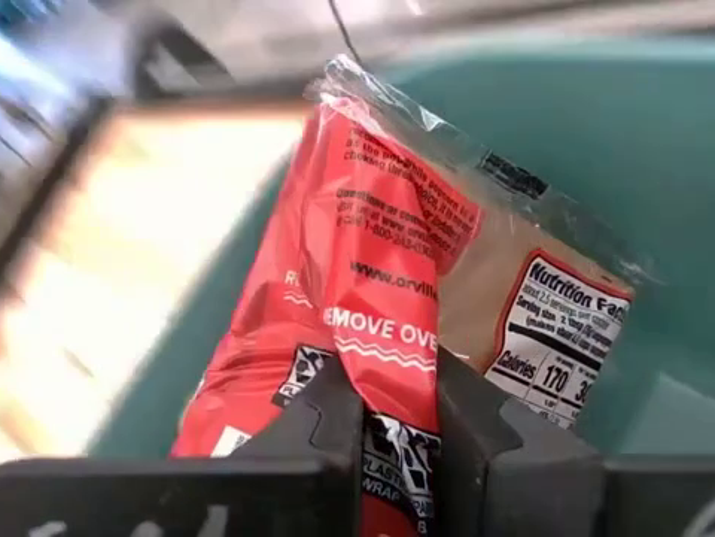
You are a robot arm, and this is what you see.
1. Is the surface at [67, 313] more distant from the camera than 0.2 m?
Yes.
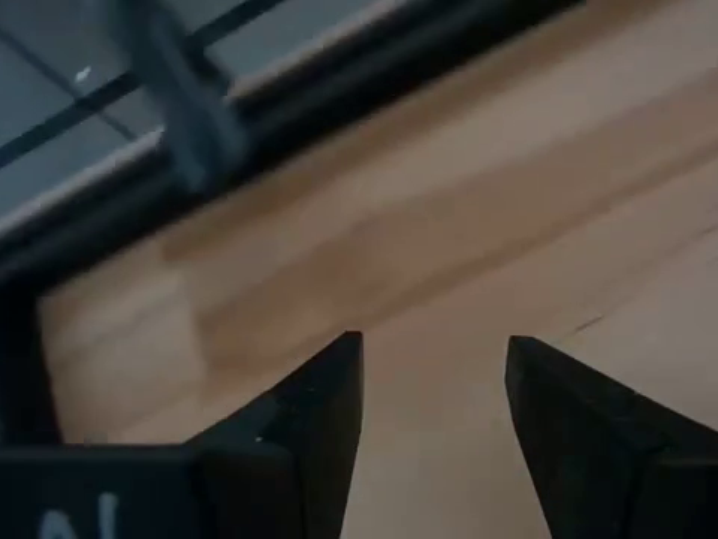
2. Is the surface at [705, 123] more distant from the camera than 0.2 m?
No.
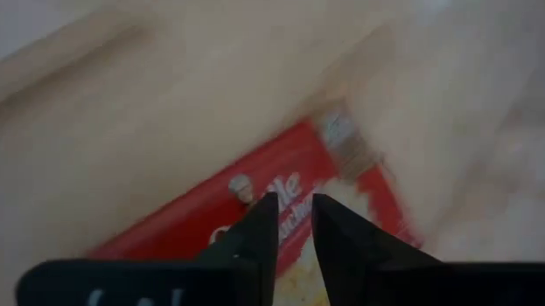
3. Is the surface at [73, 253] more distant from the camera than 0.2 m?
No.
